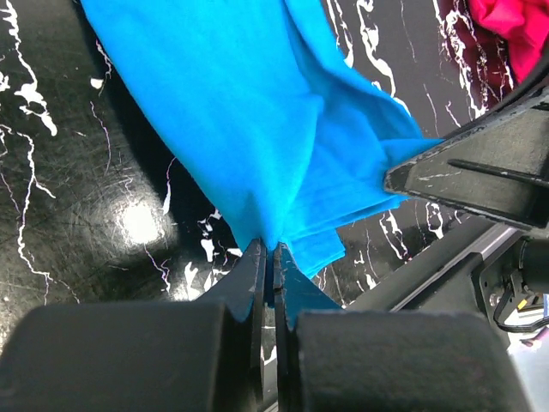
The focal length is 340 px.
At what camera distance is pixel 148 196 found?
7.45 inches

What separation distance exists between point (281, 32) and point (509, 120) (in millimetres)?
152

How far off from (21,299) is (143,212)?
6.9 centimetres

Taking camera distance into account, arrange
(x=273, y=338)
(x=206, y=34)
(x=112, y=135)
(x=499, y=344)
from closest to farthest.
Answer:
(x=499, y=344) → (x=112, y=135) → (x=206, y=34) → (x=273, y=338)

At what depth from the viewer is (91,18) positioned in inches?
6.85

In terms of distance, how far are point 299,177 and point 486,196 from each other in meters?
0.103

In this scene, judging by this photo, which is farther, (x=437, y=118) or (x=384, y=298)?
(x=437, y=118)

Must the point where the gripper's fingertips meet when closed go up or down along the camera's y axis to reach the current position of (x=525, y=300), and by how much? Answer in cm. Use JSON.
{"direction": "down", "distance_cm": 8.8}

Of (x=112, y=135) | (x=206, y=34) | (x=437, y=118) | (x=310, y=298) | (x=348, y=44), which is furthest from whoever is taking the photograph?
(x=437, y=118)

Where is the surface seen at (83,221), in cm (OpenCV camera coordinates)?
(-9.9, 0.7, 17.2)

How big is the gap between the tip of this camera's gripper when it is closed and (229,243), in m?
0.070

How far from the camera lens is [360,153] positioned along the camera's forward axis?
0.216 meters

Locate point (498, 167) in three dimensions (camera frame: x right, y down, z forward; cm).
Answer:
(11.0, -2.0, 16.4)

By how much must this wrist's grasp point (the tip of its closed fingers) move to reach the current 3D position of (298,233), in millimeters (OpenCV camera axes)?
(16, -5, 54)

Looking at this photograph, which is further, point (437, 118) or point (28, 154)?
point (437, 118)

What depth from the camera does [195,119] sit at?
0.625 ft

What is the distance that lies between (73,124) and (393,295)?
0.903ft

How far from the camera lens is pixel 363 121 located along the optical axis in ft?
0.731

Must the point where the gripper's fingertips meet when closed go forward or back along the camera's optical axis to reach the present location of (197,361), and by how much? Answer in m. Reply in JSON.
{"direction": "back", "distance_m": 0.111}

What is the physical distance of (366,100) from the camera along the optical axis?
0.226m

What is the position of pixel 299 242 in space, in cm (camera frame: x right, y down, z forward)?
(1.5, 2.1, 20.8)

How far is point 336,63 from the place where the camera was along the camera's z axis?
0.234 m

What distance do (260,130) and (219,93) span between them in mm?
33

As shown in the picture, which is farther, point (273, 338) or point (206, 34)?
point (273, 338)

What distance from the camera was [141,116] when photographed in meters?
0.189

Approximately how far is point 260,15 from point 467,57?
10.93 inches

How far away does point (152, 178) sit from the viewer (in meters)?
0.191
